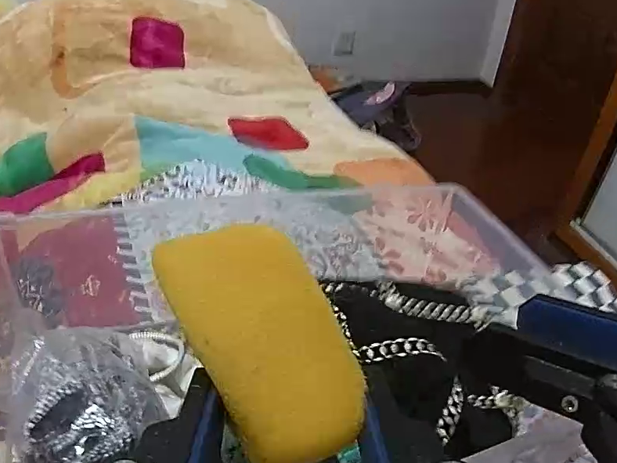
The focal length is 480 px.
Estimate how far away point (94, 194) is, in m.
0.342
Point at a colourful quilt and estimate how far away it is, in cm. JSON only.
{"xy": [77, 95], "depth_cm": 56.5}
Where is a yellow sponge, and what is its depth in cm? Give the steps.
Location: (254, 315)
Opposite edges: (206, 369), (330, 307)
Span in the image = √((330 − 206)² + (369 − 307)²) = 139 px
Actual span ≈ 3.4 cm
Depth = focal length × actual span ÷ span in the image = 480 × 3.4 ÷ 139 = 11.7 cm
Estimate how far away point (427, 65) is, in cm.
200.7
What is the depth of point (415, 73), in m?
2.011
